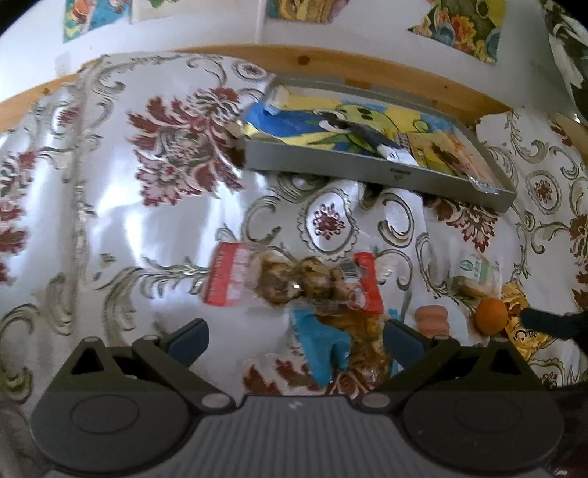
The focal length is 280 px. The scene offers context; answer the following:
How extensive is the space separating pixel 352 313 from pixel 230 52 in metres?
0.477

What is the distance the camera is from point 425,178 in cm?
26.8

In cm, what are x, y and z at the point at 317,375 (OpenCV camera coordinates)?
(1.5, 8.6, 18.1)

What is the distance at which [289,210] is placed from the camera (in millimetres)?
280

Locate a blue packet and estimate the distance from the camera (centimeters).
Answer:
(323, 344), 19.2 centimeters

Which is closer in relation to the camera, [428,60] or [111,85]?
[111,85]

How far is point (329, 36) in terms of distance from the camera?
41.4 centimetres

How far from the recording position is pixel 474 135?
39.6cm

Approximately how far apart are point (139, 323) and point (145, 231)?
0.301 feet

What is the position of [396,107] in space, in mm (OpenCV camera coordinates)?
(185, -272, 427)

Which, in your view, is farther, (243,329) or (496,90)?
(496,90)

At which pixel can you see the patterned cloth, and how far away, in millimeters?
(110, 206), 183 millimeters

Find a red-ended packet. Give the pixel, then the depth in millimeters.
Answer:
[294,281], 210 millimeters

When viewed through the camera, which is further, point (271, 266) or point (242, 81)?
point (242, 81)

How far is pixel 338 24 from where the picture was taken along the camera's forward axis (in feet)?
1.292

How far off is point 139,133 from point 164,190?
0.077m

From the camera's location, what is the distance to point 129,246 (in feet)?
0.592

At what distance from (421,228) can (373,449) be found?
0.852 ft

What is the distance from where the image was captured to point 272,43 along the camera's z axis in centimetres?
42.3

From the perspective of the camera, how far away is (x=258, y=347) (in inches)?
7.49
